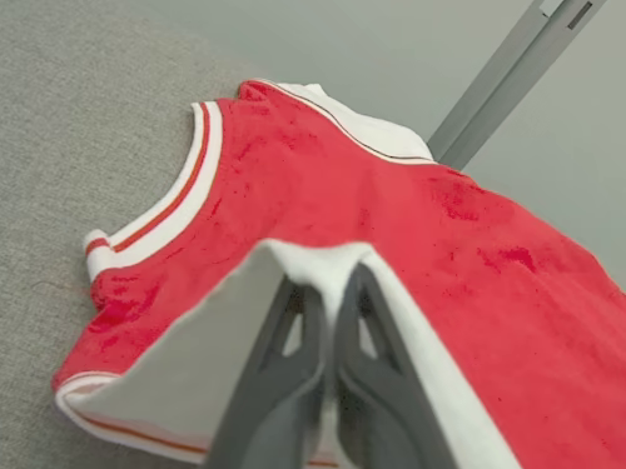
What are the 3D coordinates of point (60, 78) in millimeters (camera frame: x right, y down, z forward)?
(-110, -68, 269)

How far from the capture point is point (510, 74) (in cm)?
68.3

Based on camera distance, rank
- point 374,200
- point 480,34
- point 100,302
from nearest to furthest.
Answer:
point 100,302 < point 374,200 < point 480,34

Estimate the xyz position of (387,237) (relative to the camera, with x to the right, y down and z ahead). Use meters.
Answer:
(0.036, 0.001, 0.299)

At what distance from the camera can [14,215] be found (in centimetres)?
20.3

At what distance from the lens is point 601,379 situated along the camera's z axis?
29.4 centimetres

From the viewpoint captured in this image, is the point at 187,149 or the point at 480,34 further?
the point at 480,34

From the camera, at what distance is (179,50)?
35.0 cm

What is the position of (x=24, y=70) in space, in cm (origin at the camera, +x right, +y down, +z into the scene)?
(-12.2, -6.9, 26.0)

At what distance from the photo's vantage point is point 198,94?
12.66 inches

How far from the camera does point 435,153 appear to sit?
747mm

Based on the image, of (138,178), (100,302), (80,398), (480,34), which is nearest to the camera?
(80,398)

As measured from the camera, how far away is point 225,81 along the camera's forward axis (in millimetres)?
350

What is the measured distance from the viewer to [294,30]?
0.66 m

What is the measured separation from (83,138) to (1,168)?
0.129 ft

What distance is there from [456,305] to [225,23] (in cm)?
47.4

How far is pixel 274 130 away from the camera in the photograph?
31.1cm

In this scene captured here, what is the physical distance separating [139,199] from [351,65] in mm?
488

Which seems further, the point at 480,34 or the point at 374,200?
the point at 480,34

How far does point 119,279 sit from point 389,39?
21.12 inches

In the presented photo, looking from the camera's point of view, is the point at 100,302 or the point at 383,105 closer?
the point at 100,302

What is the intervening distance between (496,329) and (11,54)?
0.25m

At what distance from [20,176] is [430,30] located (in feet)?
1.75
